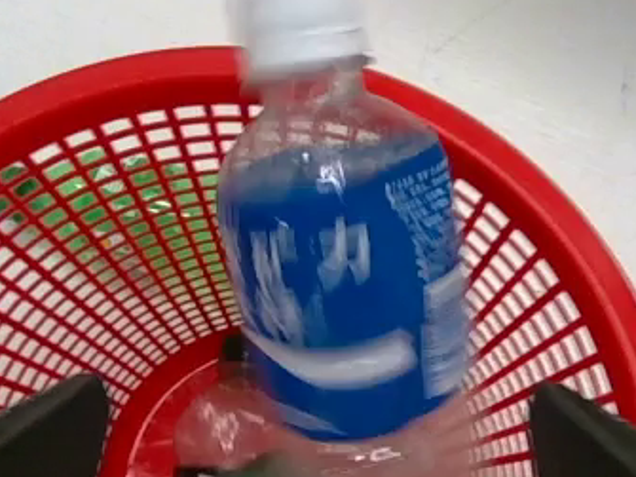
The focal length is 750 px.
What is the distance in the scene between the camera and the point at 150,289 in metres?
0.340

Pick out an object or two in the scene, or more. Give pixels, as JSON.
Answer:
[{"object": "blue-labelled bottle", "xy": [344, 299]}]

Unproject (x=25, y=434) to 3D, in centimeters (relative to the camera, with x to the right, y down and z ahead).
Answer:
(-4.6, 3.0, 11.5)

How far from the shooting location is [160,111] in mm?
277

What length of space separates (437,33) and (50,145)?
30.6 cm

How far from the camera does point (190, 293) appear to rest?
35.3 cm

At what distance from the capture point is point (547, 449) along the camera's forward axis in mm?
135

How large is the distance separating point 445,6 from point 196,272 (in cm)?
26.7

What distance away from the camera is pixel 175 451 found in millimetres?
379

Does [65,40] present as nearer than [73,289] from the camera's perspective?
No

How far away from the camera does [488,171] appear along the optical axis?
250mm

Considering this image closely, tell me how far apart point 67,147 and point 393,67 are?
27.2 centimetres

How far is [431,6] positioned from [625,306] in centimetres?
32.2

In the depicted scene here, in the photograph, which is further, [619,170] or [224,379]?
[619,170]

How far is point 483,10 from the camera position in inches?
19.58

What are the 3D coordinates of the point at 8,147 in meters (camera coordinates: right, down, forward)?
(-0.099, -0.029, 0.245)

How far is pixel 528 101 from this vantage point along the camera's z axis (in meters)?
0.473

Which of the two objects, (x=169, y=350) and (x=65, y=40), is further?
(x=65, y=40)
